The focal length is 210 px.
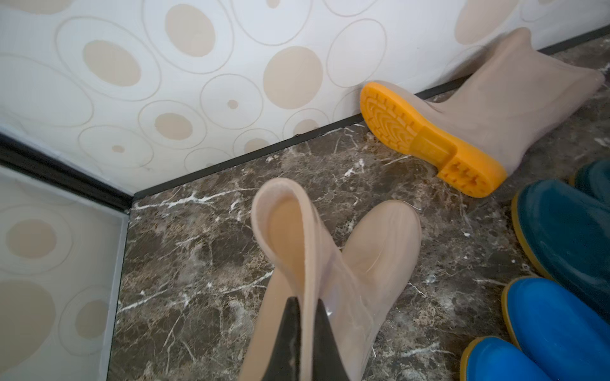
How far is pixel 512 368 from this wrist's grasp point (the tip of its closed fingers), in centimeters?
26.5

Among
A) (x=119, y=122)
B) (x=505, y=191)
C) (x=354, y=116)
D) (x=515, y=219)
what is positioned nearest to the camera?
(x=515, y=219)

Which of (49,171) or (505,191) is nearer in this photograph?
(505,191)

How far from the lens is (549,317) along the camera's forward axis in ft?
0.73

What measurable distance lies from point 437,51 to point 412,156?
191 millimetres

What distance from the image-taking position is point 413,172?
0.35 meters

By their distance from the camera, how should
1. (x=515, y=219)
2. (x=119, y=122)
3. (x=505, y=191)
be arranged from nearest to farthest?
(x=515, y=219) → (x=505, y=191) → (x=119, y=122)

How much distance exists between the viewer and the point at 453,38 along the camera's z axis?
1.223 feet

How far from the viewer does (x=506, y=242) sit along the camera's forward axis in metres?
0.29

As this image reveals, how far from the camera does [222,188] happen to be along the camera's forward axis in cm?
41.8

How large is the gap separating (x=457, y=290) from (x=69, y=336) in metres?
0.58

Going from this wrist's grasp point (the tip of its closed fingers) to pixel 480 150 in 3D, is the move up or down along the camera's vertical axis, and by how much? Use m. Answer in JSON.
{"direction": "up", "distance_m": 0.100}

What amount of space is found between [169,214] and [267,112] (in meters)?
0.27

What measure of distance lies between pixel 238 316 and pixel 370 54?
0.45 m

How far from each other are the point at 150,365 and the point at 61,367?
5.44 inches

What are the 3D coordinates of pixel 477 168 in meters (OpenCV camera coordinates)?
(0.228, -0.026, 0.278)

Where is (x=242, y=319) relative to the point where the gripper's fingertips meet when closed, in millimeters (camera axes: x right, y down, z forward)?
(-89, 128, 220)

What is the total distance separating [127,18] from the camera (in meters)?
0.25

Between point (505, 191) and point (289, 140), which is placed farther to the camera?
point (289, 140)

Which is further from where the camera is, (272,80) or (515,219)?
(272,80)

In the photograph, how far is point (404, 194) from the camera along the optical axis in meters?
0.34

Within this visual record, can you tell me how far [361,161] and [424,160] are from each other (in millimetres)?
101

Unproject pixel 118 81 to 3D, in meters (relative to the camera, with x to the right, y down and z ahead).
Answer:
(-0.257, -0.142, 0.296)

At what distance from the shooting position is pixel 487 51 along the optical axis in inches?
16.18

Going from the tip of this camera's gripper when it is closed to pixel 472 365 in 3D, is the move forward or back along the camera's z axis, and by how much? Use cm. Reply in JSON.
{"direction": "forward", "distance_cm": 12.7}

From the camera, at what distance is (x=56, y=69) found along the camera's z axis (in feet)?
0.88

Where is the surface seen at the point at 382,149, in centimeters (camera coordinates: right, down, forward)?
(14.4, -6.9, 38.4)
